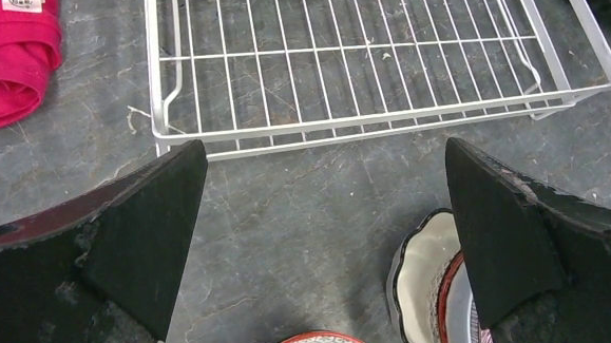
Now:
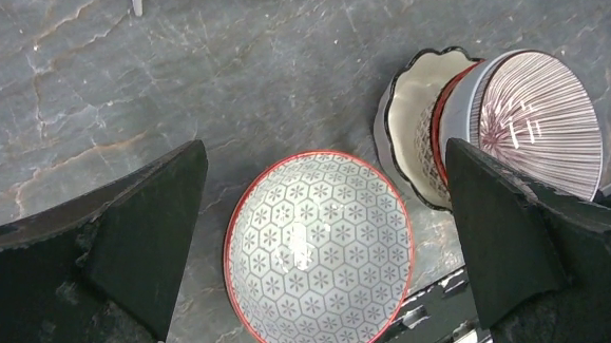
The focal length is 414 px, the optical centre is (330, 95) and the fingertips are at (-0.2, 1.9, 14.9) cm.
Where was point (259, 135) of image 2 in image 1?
[270, 293]
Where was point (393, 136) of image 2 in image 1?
[402, 303]
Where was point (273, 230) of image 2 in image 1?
out of view
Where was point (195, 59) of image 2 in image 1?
[216, 215]
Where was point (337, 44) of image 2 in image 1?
[353, 197]
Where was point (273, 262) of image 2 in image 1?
out of view
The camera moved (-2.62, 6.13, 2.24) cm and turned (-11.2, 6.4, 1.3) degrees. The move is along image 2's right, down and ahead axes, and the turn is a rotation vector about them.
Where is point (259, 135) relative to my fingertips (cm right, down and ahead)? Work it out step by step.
In image 1: (270, 293)
Lens distortion: small
Corrected for the turn = (270, 293) rotated by (11.2, -6.4, -1.3) degrees = (231, 206)
Shift in y = 206 - 135 = 71 px
Pixels from centre = 206 - 95 = 111 px
Depth = (focal length * move down - pixels from centre * move ahead) / shift = (414 * 6.13 - 111 * 2.24) / 71 = (2537.82 - 248.64) / 71 = 2289.18 / 71 = 32.2 cm
Right of the camera = (x - centre x) * depth / focal length = (259 - 330) * 32.2 / 414 = -5.5 cm
Down from the camera = (y - centre y) * depth / focal length = (135 - 95) * 32.2 / 414 = 3.1 cm
Offset = (right, down, depth) - fingertips = (-5.5, 3.1, 32.2) - (-0.2, 1.9, 14.9) = (-5.3, 1.2, 17.3) cm
Would closing now pinch that exact spot? no
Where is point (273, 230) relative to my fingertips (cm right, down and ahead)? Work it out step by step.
In image 1: out of view, so can't triangulate
Depth ≈ 27.0 cm
Right of the camera = (x - centre x) * depth / focal length = (273 - 330) * 27.0 / 414 = -3.7 cm
Down from the camera = (y - centre y) * depth / focal length = (230 - 95) * 27.0 / 414 = 8.8 cm
Offset = (right, down, depth) - fingertips = (-3.7, 8.8, 27.0) - (-0.2, 1.9, 14.9) = (-3.5, 6.9, 12.1) cm
Would closing now pinch that exact spot? no
